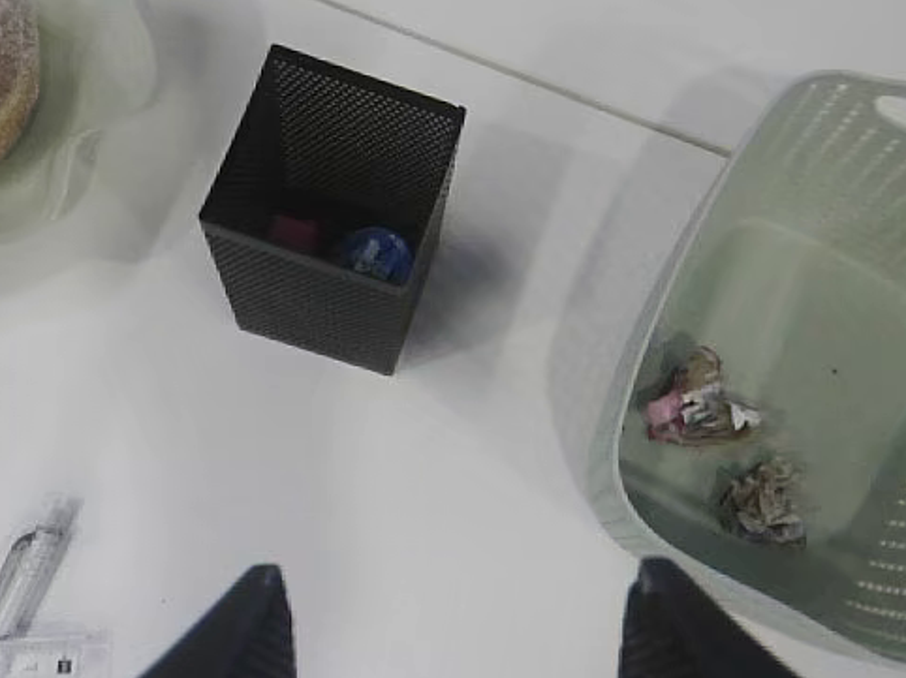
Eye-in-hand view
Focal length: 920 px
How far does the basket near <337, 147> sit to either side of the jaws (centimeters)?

From here, 4.1 cm to the left.

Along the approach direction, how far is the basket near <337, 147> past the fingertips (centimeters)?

27.5 cm along the approach axis.

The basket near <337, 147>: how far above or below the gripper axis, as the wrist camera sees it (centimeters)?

It's 1.1 cm up.

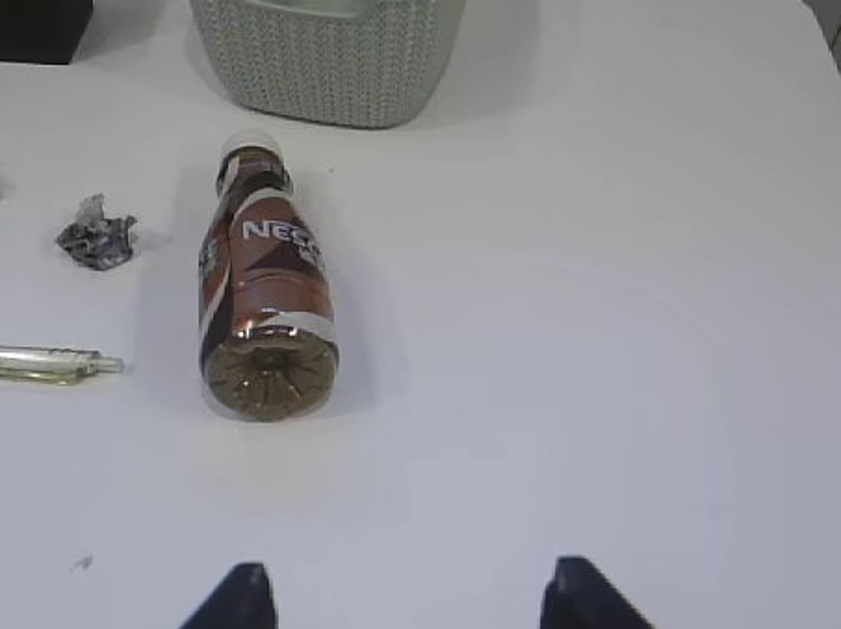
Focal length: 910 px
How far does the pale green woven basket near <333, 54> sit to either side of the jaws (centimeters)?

From here, 3.0 cm to the left.

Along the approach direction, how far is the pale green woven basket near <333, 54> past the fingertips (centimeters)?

42.6 cm along the approach axis.

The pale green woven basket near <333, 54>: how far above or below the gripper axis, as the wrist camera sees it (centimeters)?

It's 3.7 cm up.

